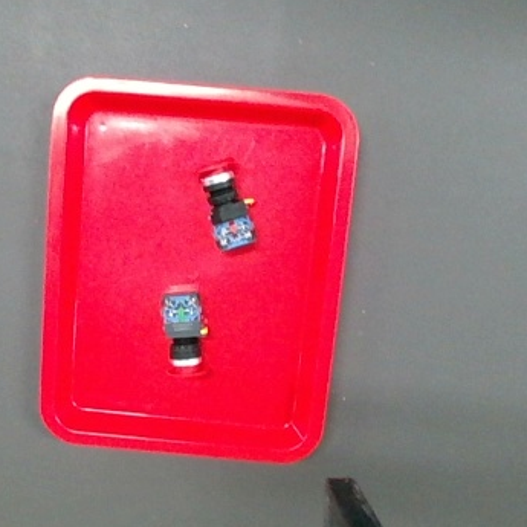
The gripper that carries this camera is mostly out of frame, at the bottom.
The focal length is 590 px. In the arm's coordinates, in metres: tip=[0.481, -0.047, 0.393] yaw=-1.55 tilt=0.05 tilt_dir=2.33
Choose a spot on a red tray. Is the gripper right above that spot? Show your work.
Red tray: at (130, 236)
Going straight down, the gripper lands at: (196, 314)
Gap right in the image ≈ -0.061 m
Gap up in the image ≈ 0.069 m
Image right, in the arm's axes = (cos(yaw), sin(yaw)) = (cos(-1.55), sin(-1.55)) = (0.021, -1.000)
Image up, in the arm's axes = (-sin(yaw), cos(yaw)) = (1.000, 0.021)
Move = gap right × image right + gap up × image up = -0.061 × (0.021, -1.000) + 0.069 × (1.000, 0.021) = (0.068, 0.062) m
Goal = tip + move = (0.481, -0.047) + (0.068, 0.062) = (0.549, 0.015) m
Length of the move = √(0.068² + 0.062²) = 0.092 m
Lined up (within 0.02 m)? 0.092 ≥ 0.02, so no
